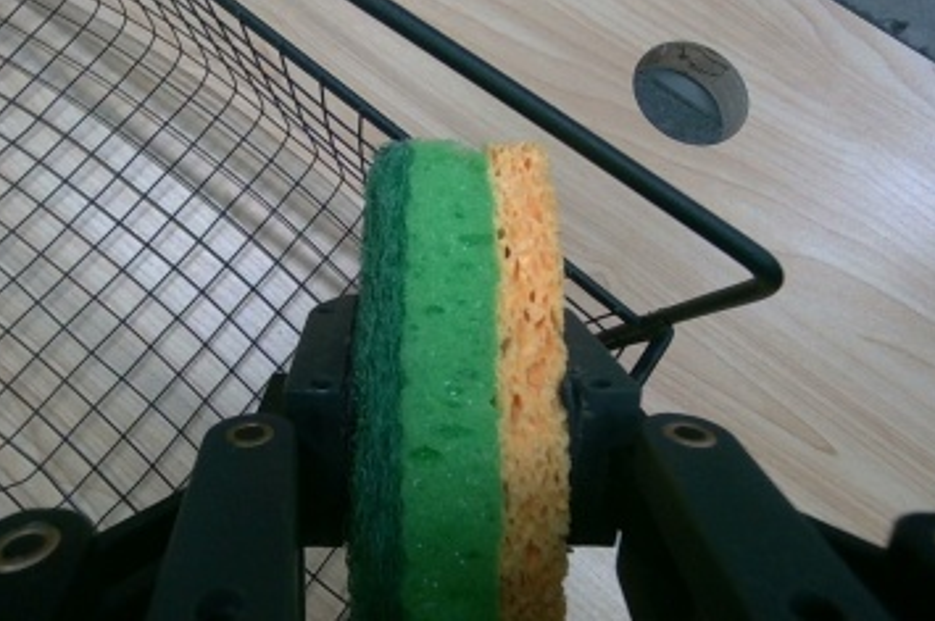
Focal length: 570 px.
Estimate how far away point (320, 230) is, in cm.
20.7
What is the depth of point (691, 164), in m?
0.228
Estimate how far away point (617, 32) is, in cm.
24.0
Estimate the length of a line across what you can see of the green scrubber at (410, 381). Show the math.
Real size ≈ 1.8 cm
Edge pixels: (356, 381), (493, 381)
Size in the image = 493 − 356 = 137 px
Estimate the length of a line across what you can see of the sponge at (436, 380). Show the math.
Real size ≈ 2.6 cm
Edge pixels: (356, 379), (559, 382)
Size in the image = √((559 − 356)² + (382 − 379)²) = 203 px
